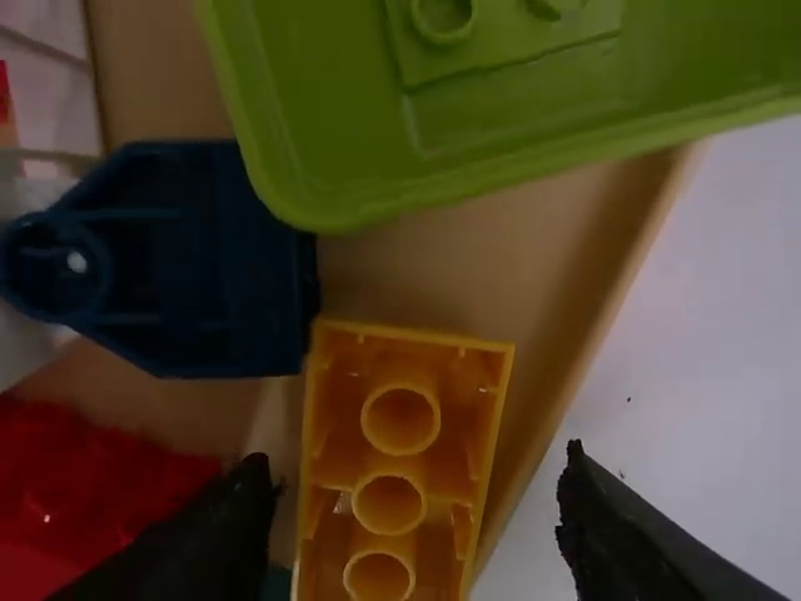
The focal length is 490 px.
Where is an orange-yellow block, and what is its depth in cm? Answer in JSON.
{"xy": [403, 432], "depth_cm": 7.9}
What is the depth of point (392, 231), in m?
0.09
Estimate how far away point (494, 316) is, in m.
0.10
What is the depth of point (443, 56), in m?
0.06
